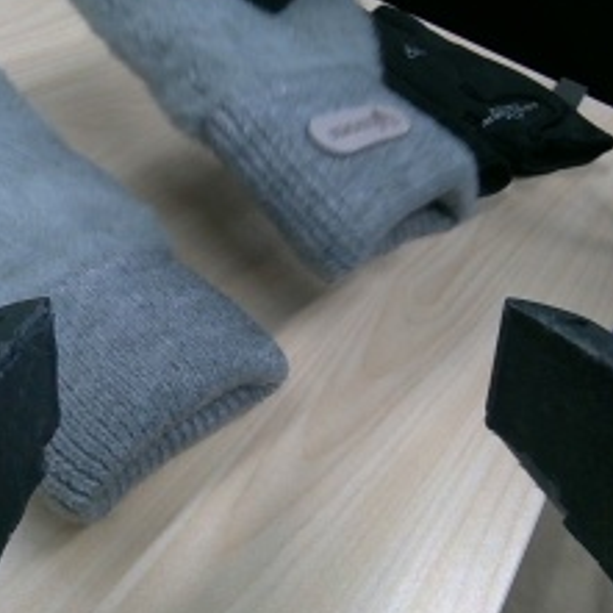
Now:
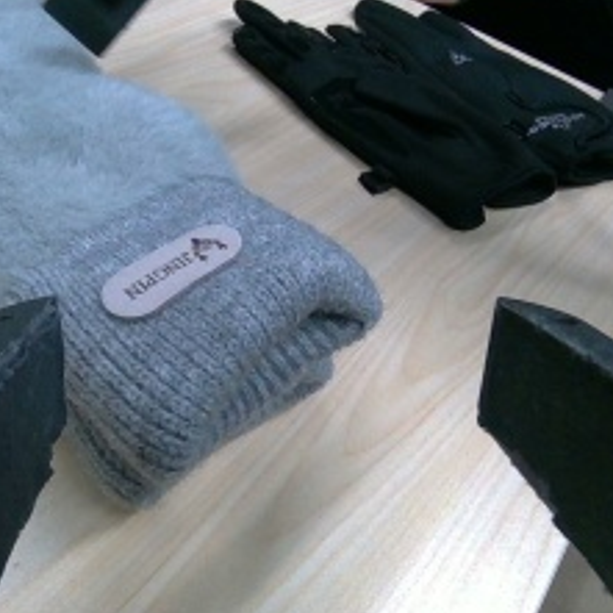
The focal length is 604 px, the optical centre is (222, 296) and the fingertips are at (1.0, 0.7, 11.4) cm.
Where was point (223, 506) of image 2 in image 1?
[180, 515]
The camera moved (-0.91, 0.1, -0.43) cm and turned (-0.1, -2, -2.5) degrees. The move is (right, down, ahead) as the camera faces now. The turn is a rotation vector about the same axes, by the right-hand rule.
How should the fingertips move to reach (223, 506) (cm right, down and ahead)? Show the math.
Match in image 1: (180, 515)
Lens distortion: small
Corrected for the turn = (180, 515) rotated by (0.1, 2, 2.5) degrees = (192, 512)
Parallax in x = 192 - 223 = -31 px
Pixels from centre = 192 - 222 = -30 px
Depth = (focal length · move right - pixels from centre · move ahead) / parallax = (604 · (-0.91) - (-30) · (-0.43)) / (-31) = (-549.64 - 12.9) / (-31) = -562.54 / (-31) = 18.1 cm
Right of the camera = (x - centre x) · depth / focal length = (223 - 222) · 18.1 / 604 = 0.0 cm
Down from the camera = (y - centre y) · depth / focal length = (506 - 296) · 18.1 / 604 = 6.3 cm
Offset = (right, down, depth) - fingertips = (0.0, 6.3, 18.1) - (1.0, 0.7, 11.4) = (-1.0, 5.6, 6.7) cm
If I closed now, would that point be between the fingertips? no
